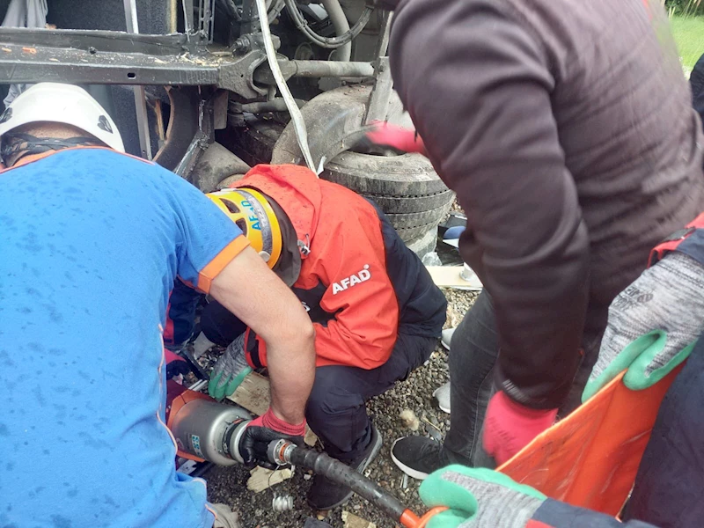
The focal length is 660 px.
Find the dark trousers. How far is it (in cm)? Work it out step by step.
Location: (338, 385)
Opposite edges: (202, 330), (377, 395)
Span in pixels = √((377 − 202)² + (395 − 330)²) = 187 px
True span ≈ 57.6 cm
Distance = focal length × true span / span in pixels = 660 × 57.6 / 187 = 203.3 cm
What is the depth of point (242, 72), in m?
2.694
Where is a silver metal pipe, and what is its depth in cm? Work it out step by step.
Location: (332, 69)
Opposite edges: (287, 61), (373, 69)
Span in pixels = √((373 − 287)² + (69 − 61)²) = 86 px
True span ≈ 41.8 cm
Distance = focal length × true span / span in pixels = 660 × 41.8 / 86 = 320.8 cm
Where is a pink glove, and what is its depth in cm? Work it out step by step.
Location: (512, 426)
Opposite edges: (482, 442), (556, 409)
Span in pixels = √((556 − 482)² + (442 − 409)²) = 81 px
True span ≈ 17.2 cm
Distance = focal length × true span / span in pixels = 660 × 17.2 / 81 = 140.1 cm
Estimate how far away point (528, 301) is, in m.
1.221
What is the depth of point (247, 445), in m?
1.843
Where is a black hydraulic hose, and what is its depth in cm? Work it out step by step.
Location: (347, 479)
Opposite edges: (291, 449), (405, 510)
Span in pixels = √((405 − 291)² + (510 − 449)²) = 129 px
True span ≈ 32.6 cm
Distance = focal length × true span / span in pixels = 660 × 32.6 / 129 = 166.8 cm
